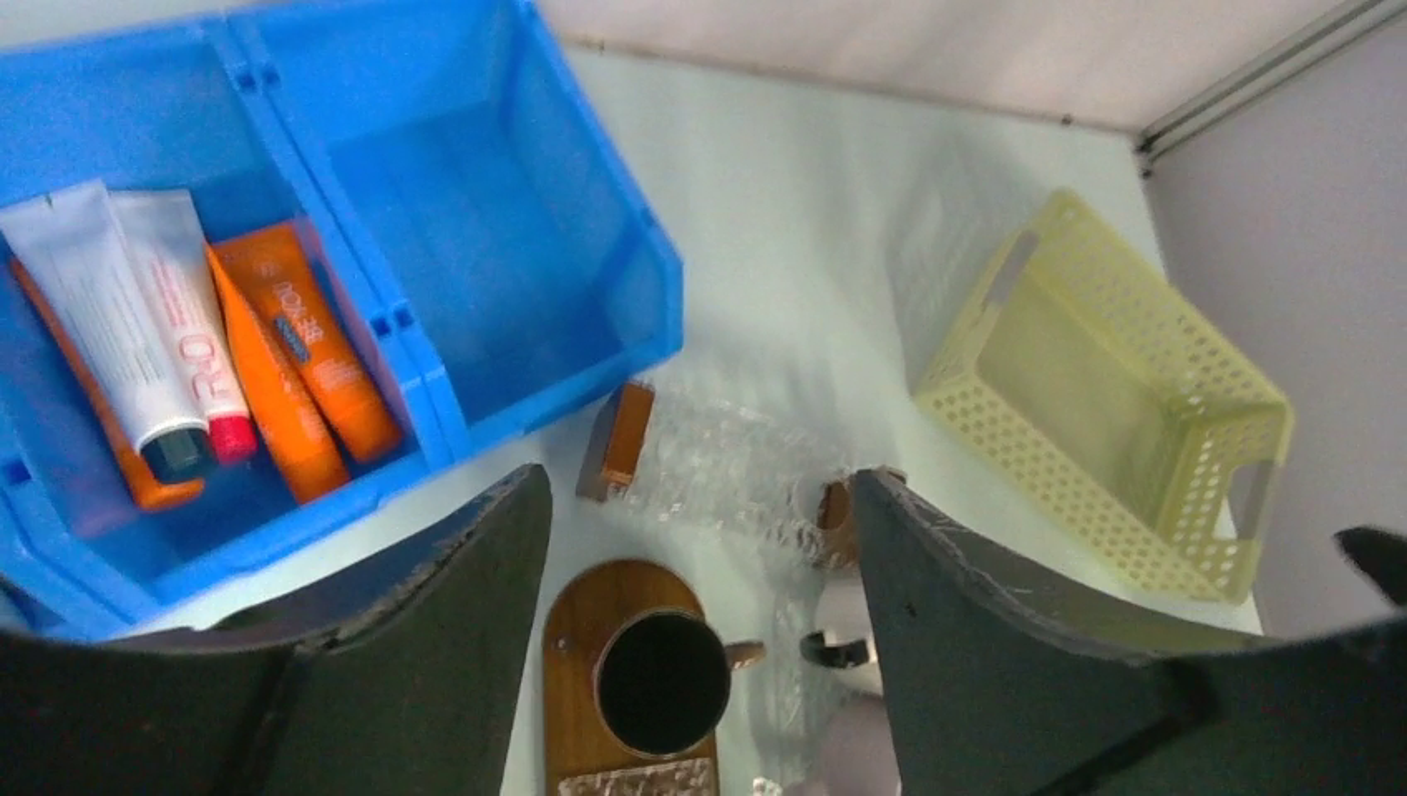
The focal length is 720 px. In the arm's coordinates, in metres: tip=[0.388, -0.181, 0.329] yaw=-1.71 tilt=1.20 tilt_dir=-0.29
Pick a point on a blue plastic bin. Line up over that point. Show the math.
Blue plastic bin: at (384, 120)
Spot straight below the gripper: (521, 576)
Error right in the picture ≈ -0.112 m
Error up in the picture ≈ 0.288 m
Picture right, in the arm's axes = (cos(yaw), sin(yaw)) = (cos(-1.71), sin(-1.71)) = (-0.139, -0.990)
Picture up, in the arm's axes = (-sin(yaw), cos(yaw)) = (0.990, -0.139)
Move = error right × picture right + error up × picture up = -0.112 × (-0.139, -0.990) + 0.288 × (0.990, -0.139) = (0.301, 0.071) m
Target = tip + move = (0.388, -0.181) + (0.301, 0.071) = (0.689, -0.110) m
Length of the move = √(0.301² + 0.071²) = 0.309 m
Already lined up (within 0.02 m)? 0.309 ≥ 0.02, so no
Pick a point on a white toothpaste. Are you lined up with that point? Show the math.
White toothpaste: at (158, 219)
Spot straight below the gripper: (521, 576)
Error right in the picture ≈ -0.216 m
Error up in the picture ≈ 0.188 m
Picture right, in the arm's axes = (cos(yaw), sin(yaw)) = (cos(-1.71), sin(-1.71)) = (-0.139, -0.990)
Picture up, in the arm's axes = (-sin(yaw), cos(yaw)) = (0.990, -0.139)
Move = error right × picture right + error up × picture up = -0.216 × (-0.139, -0.990) + 0.188 × (0.990, -0.139) = (0.216, 0.188) m
Target = tip + move = (0.388, -0.181) + (0.216, 0.188) = (0.604, 0.007) m
Length of the move = √(0.216² + 0.188²) = 0.286 m
Lined up (within 0.02 m)? 0.286 ≥ 0.02, so no
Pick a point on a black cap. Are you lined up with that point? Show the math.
Black cap: at (178, 455)
Spot straight below the gripper: (521, 576)
Error right in the picture ≈ -0.169 m
Error up in the picture ≈ 0.048 m
Picture right, in the arm's axes = (cos(yaw), sin(yaw)) = (cos(-1.71), sin(-1.71)) = (-0.139, -0.990)
Picture up, in the arm's axes = (-sin(yaw), cos(yaw)) = (0.990, -0.139)
Move = error right × picture right + error up × picture up = -0.169 × (-0.139, -0.990) + 0.048 × (0.990, -0.139) = (0.071, 0.161) m
Target = tip + move = (0.388, -0.181) + (0.071, 0.161) = (0.459, -0.020) m
Length of the move = √(0.071² + 0.161²) = 0.176 m
Lined up (within 0.02 m)? 0.176 ≥ 0.02, so no
